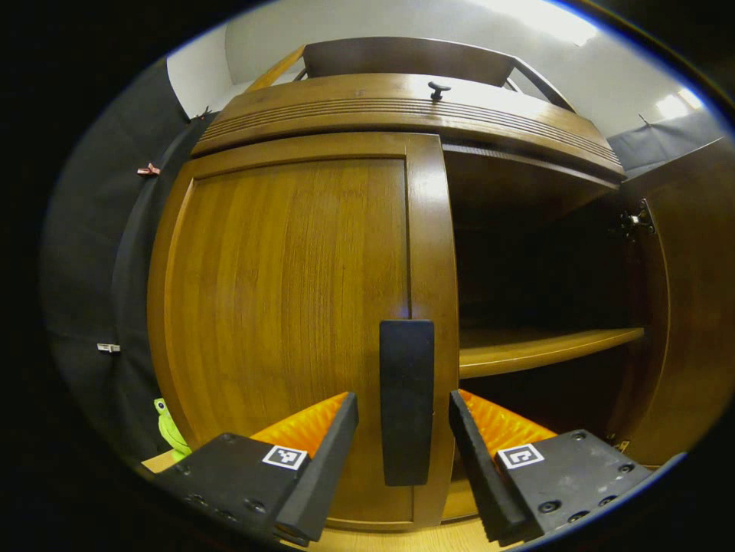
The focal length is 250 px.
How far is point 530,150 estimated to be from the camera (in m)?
0.18

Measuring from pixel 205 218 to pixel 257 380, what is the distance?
0.534ft

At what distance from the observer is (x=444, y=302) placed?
0.516ft

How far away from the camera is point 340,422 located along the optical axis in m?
0.10

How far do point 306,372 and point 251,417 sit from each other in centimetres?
7.8

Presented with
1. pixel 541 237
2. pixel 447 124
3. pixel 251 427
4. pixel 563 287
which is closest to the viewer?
pixel 251 427

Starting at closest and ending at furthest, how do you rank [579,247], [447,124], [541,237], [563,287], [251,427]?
[251,427] < [447,124] < [579,247] < [563,287] < [541,237]

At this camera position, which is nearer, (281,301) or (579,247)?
(281,301)

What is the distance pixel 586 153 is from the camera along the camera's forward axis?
0.542 ft

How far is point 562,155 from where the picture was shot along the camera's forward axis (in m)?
0.17

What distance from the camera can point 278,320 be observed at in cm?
16.8

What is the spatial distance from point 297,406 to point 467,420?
12.7 cm

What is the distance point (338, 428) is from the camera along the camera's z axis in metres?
0.10

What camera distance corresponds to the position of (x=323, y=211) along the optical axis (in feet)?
0.58

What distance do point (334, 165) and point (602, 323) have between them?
1.268ft

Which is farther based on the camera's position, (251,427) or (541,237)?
(541,237)

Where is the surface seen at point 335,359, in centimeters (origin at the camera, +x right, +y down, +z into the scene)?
(-2.3, 6.5, 16.1)

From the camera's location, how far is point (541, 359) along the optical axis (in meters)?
0.15

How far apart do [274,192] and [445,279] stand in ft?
0.51

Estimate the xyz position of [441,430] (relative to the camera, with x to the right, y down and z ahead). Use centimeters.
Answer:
(4.7, 12.3, 13.4)

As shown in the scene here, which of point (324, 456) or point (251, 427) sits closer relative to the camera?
point (324, 456)

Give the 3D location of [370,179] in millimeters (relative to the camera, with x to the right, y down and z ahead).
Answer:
(0, -85, 177)

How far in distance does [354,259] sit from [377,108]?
17.4cm
